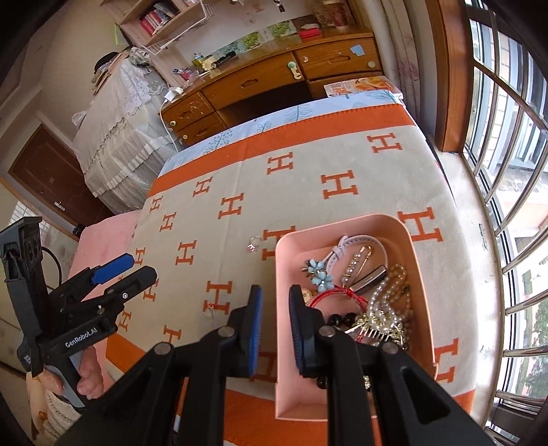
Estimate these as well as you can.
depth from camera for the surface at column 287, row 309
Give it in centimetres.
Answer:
19.0 centimetres
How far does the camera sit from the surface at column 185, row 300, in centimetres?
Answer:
29.0 centimetres
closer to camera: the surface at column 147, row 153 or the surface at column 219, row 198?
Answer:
The surface at column 219, row 198
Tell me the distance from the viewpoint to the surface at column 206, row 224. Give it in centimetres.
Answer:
34.7 centimetres
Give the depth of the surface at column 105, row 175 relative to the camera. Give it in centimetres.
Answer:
134.7 centimetres
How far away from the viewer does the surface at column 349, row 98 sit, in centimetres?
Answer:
35.8 centimetres
